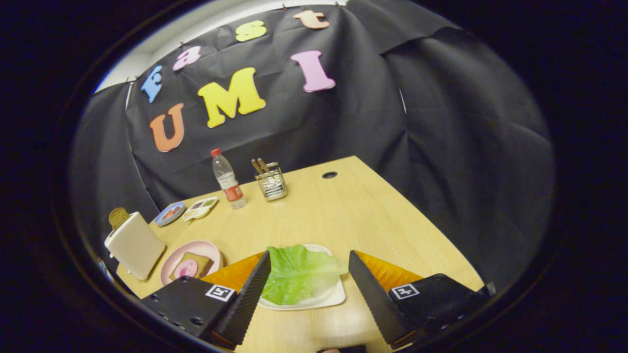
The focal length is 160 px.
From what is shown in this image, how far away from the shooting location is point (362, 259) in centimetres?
11.4

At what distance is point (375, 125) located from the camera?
2.672 feet

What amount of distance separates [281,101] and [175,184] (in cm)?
90.9

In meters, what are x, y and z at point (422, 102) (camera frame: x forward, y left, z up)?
(0.569, -0.521, 0.416)

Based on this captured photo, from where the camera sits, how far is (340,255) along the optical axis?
237mm

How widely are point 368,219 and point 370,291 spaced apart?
0.246 metres

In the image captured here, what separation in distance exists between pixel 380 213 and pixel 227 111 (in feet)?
2.906

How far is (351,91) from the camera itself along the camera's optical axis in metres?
0.740

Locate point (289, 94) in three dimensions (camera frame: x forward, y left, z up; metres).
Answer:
(0.730, 0.127, 0.479)

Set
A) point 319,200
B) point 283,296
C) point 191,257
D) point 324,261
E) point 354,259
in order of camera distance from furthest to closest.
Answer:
point 319,200 → point 191,257 → point 324,261 → point 283,296 → point 354,259

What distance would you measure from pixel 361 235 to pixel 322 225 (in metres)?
0.093

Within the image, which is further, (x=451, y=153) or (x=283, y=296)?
(x=451, y=153)

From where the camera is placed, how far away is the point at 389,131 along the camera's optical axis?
0.818 metres

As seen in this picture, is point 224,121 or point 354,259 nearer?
point 354,259

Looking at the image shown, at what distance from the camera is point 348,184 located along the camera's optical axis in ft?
1.618

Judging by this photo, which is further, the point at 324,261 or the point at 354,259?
the point at 324,261

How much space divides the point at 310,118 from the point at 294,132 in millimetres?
119

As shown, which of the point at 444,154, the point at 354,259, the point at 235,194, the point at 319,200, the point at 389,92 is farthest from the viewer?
the point at 389,92

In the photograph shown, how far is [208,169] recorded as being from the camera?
2.667 ft

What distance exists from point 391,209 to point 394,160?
680mm

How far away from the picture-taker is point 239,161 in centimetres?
82.6

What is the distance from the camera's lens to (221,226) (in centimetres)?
41.1

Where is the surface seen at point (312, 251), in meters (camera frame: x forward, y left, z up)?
(0.247, 0.003, -0.144)
